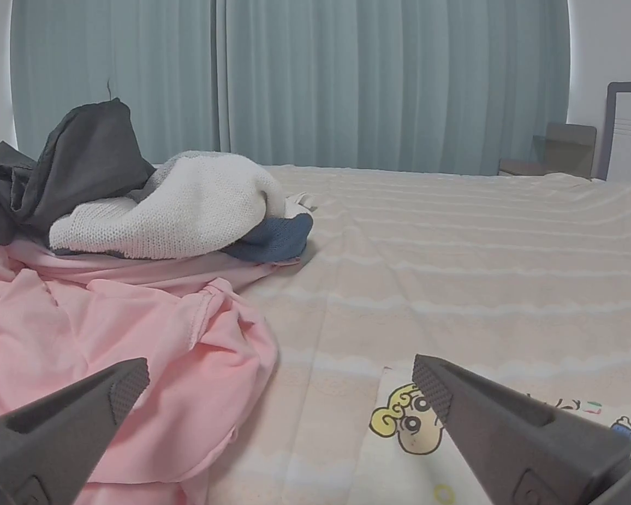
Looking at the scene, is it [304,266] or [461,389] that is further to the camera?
[304,266]

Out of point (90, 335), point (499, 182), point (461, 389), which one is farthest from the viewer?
point (499, 182)

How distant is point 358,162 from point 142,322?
4.045ft

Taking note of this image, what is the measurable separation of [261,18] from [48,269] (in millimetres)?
1337

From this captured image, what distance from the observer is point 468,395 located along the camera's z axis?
0.072 metres

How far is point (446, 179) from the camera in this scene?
2.814ft

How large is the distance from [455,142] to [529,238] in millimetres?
965

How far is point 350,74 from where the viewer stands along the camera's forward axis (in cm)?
107.9

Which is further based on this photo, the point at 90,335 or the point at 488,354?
the point at 488,354

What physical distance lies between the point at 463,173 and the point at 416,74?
0.507m

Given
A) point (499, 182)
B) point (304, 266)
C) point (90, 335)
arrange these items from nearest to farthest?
point (90, 335) < point (304, 266) < point (499, 182)

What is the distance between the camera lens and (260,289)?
0.882ft

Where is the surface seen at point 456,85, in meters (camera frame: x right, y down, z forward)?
(0.649, -0.720, 1.075)

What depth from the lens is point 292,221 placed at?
0.917 ft

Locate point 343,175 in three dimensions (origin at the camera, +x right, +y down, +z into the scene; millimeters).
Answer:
(84, -227, 822)

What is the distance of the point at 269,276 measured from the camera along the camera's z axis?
290mm

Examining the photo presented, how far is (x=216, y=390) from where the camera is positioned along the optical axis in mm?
125

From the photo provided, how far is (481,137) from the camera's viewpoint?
1.168 meters

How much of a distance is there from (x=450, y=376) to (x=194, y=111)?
4.671ft

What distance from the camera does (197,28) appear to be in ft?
3.225

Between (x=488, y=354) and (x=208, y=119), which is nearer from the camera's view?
(x=488, y=354)

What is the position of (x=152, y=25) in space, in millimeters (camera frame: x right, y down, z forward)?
(-775, -1099, 964)

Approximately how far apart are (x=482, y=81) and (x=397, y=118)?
0.455 metres
